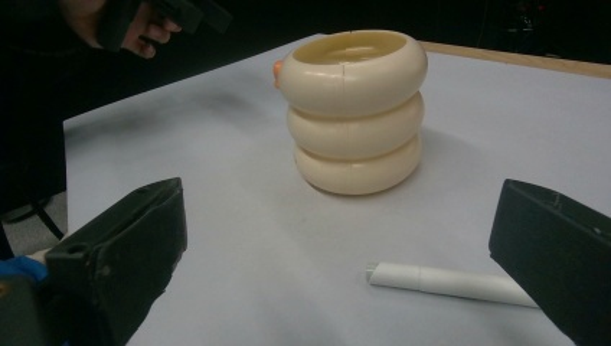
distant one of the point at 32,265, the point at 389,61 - The point at 32,265
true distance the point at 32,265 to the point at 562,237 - 14 in
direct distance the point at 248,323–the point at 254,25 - 26 in
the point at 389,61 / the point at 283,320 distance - 6 in
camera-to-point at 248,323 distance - 7 in
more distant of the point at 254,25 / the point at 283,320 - The point at 254,25
